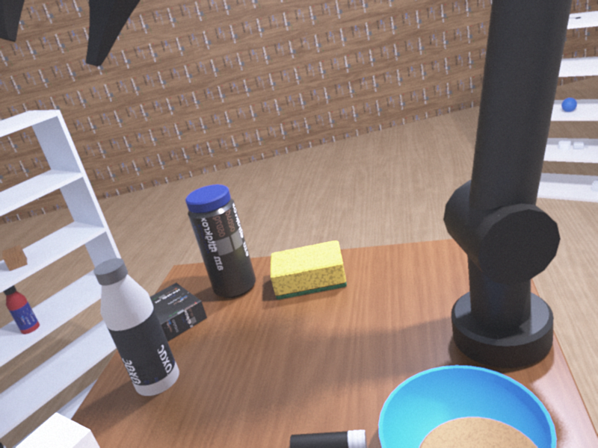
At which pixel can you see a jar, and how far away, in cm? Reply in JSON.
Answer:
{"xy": [220, 240], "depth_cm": 65.3}

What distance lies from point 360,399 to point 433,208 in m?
1.98

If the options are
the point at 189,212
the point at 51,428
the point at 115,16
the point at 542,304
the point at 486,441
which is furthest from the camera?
the point at 189,212

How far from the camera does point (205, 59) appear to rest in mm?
3170

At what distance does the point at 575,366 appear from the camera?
141.1cm

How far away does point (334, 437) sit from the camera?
1.446 feet

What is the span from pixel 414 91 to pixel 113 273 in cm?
325.0

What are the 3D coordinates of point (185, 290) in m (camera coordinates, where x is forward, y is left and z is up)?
(0.684, 0.150, -0.088)

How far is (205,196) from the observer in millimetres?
648

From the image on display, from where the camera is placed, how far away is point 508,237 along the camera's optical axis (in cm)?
43.2

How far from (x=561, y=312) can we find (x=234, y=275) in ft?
4.30

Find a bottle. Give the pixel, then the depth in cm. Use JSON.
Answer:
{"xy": [135, 329], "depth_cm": 52.3}

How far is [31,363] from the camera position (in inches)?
76.34

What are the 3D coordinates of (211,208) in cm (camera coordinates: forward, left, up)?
(63.6, 10.8, 1.9)

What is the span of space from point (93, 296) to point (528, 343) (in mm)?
1356

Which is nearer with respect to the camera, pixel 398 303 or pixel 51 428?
pixel 51 428

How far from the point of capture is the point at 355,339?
57.4cm

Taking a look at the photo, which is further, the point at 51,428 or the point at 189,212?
the point at 189,212

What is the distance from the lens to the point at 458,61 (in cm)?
342.9
